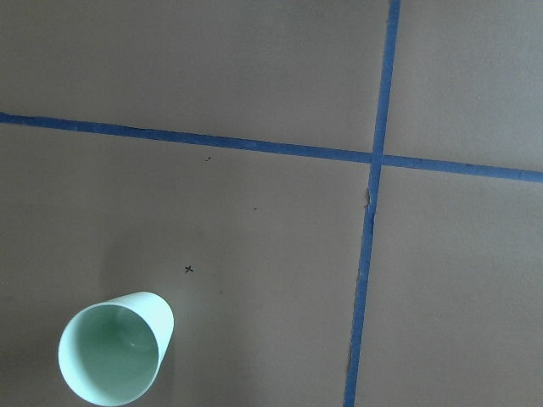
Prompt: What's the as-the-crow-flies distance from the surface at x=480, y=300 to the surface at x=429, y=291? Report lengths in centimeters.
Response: Around 5.0 cm.

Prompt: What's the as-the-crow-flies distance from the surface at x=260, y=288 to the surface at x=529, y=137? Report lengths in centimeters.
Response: Around 29.4 cm.

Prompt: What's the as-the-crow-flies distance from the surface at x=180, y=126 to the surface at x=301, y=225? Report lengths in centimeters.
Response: Around 14.8 cm.

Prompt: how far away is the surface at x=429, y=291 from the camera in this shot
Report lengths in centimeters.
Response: Around 37.4 cm.

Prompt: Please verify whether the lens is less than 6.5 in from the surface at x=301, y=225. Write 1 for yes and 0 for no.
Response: 0

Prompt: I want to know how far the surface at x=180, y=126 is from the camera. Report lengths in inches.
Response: Around 14.6 in.

